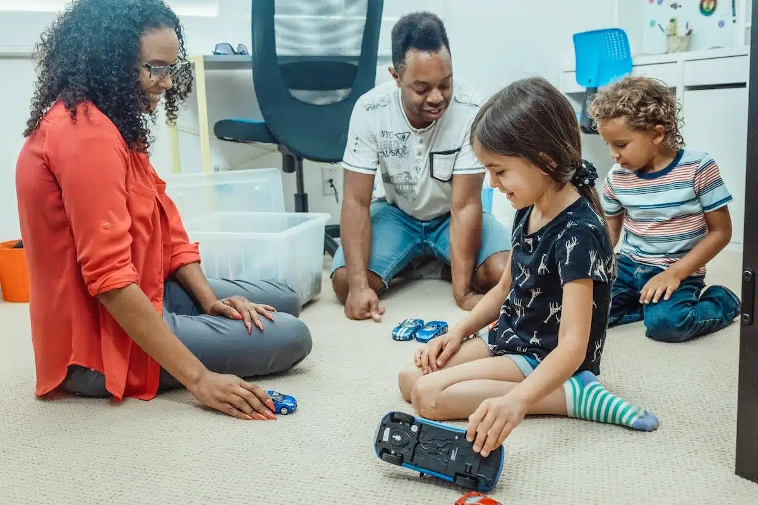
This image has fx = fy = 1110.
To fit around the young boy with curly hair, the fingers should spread 0.28 m.
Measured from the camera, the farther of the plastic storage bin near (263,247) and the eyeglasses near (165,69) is the plastic storage bin.
